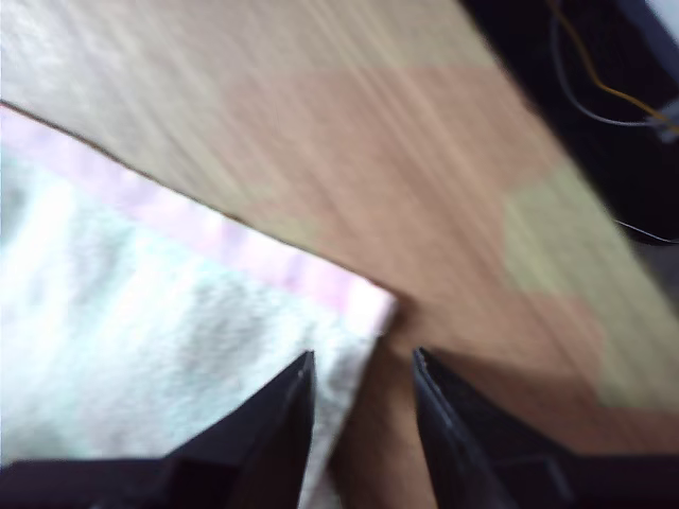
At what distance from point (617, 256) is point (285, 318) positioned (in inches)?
3.51

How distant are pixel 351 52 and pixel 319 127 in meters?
0.02

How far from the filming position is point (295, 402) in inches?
4.15

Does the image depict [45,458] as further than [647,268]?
Yes

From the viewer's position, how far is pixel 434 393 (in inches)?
4.15

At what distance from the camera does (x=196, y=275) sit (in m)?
0.15

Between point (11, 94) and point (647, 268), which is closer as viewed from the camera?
point (647, 268)

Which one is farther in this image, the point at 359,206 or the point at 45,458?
the point at 45,458

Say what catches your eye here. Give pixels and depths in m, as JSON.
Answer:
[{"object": "cloth", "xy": [127, 350], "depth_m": 0.144}]

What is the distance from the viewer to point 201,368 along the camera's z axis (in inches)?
5.45

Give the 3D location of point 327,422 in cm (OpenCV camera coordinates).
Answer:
(-0.6, 4.8, 14.2)

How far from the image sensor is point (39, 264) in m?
0.16

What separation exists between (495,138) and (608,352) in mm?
61

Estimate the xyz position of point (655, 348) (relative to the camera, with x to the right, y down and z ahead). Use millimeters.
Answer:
(75, 21, 117)

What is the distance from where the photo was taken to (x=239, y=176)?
5.68 inches

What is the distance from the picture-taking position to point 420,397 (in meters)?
0.12

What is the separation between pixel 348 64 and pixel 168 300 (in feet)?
0.28

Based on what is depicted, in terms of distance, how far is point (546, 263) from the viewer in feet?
0.40
